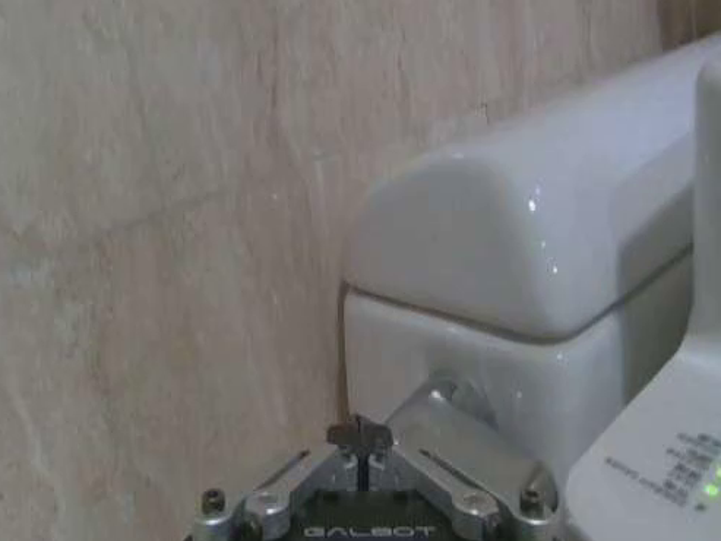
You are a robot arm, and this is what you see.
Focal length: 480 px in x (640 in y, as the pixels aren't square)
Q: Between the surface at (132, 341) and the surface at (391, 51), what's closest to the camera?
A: surface at (132, 341)
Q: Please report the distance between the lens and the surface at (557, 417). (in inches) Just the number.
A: 8.2
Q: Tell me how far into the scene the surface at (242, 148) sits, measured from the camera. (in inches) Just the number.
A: 11.5
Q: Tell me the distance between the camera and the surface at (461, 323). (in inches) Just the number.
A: 9.5
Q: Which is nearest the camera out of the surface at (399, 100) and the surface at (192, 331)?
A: surface at (192, 331)
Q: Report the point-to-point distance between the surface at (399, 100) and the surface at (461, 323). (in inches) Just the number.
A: 6.9
